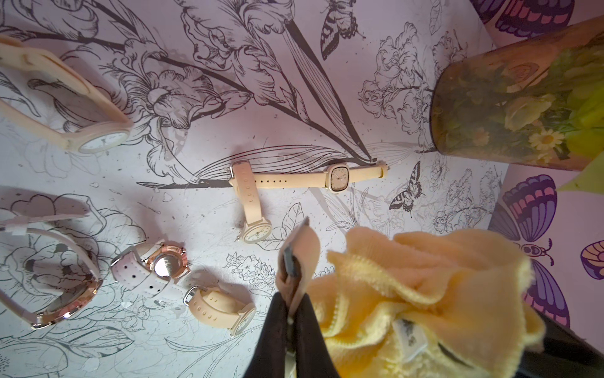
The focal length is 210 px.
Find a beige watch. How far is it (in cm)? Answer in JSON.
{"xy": [221, 315], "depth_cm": 19.1}
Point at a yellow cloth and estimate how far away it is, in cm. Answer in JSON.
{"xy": [451, 282], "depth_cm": 8.3}
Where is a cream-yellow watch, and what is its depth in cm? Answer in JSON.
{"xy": [338, 176], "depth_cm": 26.1}
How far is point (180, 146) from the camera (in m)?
0.180
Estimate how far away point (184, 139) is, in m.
0.181
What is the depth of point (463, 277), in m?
0.082
